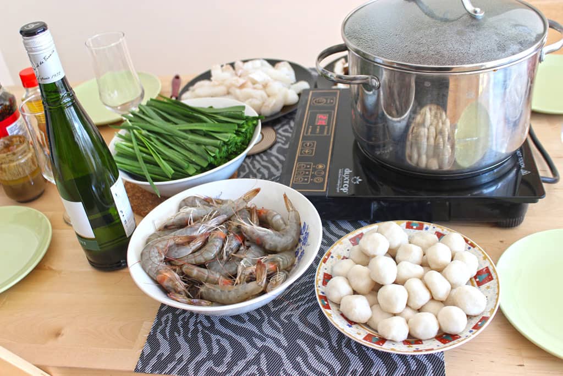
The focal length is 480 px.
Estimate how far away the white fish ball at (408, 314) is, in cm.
70.5
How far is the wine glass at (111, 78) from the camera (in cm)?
127.6
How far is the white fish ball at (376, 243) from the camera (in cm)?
76.9
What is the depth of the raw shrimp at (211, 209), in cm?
90.8
